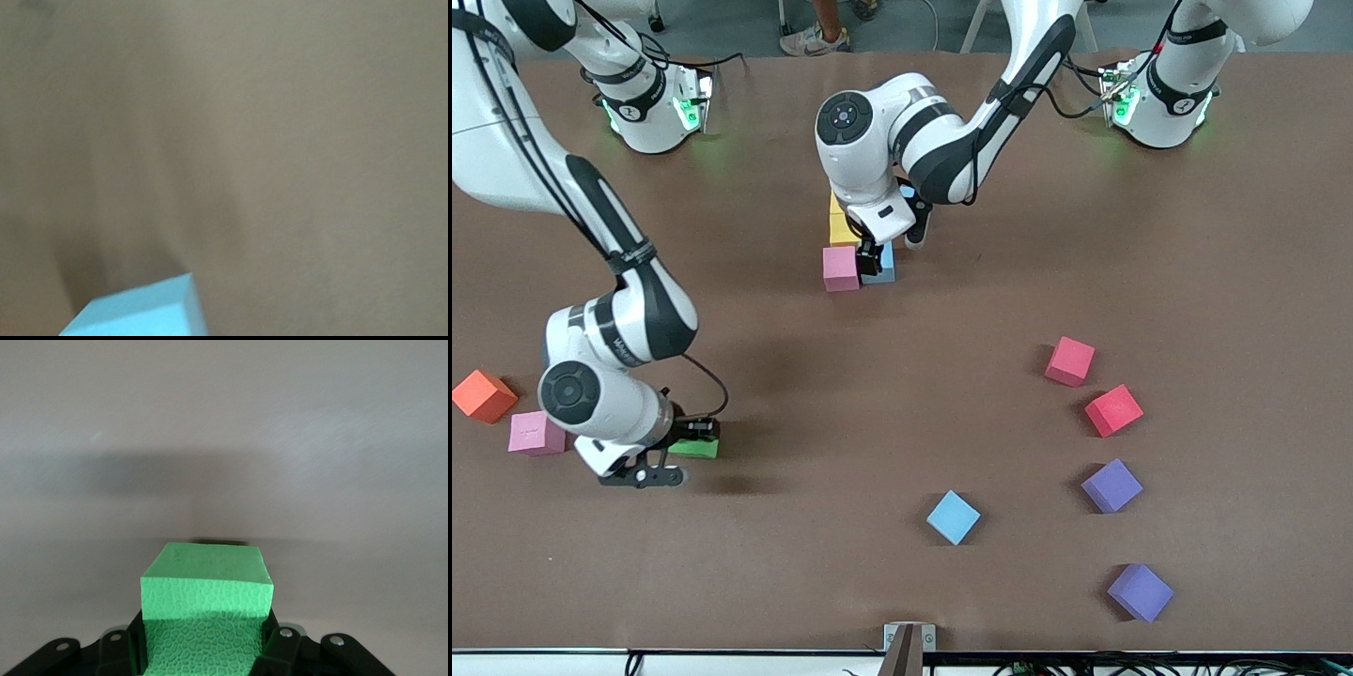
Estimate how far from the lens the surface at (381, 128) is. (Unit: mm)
259 millimetres

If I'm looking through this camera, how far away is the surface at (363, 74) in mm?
260 millimetres

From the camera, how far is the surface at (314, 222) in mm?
258 millimetres

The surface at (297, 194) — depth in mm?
259 millimetres

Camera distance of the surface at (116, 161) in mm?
259 millimetres

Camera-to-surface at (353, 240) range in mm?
258 millimetres

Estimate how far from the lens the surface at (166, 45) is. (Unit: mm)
260 millimetres

